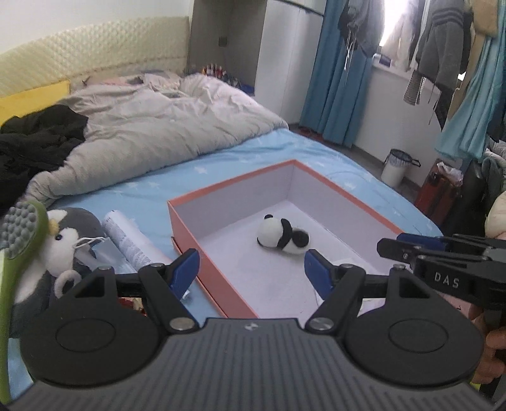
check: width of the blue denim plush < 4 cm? no blue denim plush in view
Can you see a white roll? yes
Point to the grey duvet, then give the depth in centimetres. 152,133, 59.4 cm
